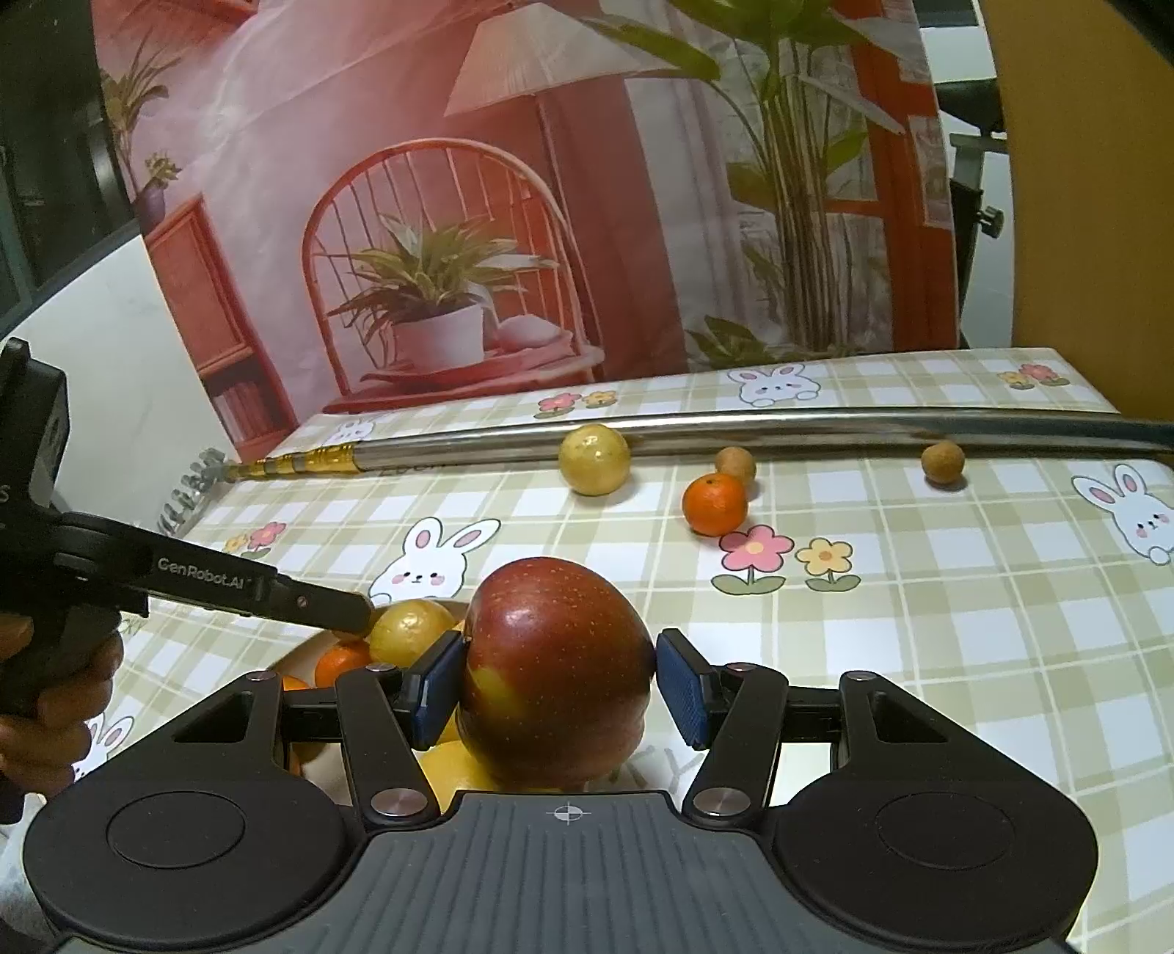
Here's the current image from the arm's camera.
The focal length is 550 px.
Suppose a person claims the yellow fruit at pixel column 594, row 459 is farther from the lens than the red apple. Is that person right or wrong?
a. right
b. wrong
-> a
With one ping from a sonar on the camera, would it pick up the echo off the red apple after the one off the mandarin at pixel column 714, row 503?
a. no
b. yes
-> a
